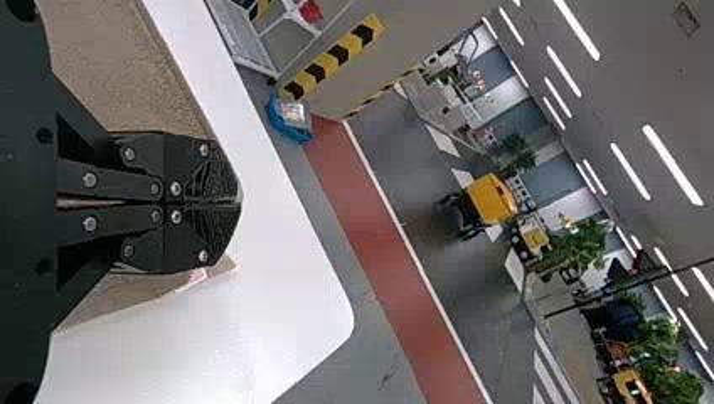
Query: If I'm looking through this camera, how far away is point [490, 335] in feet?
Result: 11.9 feet.
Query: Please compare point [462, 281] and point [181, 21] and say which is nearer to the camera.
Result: Point [181, 21].
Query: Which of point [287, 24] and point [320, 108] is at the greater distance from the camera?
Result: Point [320, 108].
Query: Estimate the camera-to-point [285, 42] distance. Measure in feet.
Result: 7.6 feet.
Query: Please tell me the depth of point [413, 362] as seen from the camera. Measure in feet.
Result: 7.0 feet.
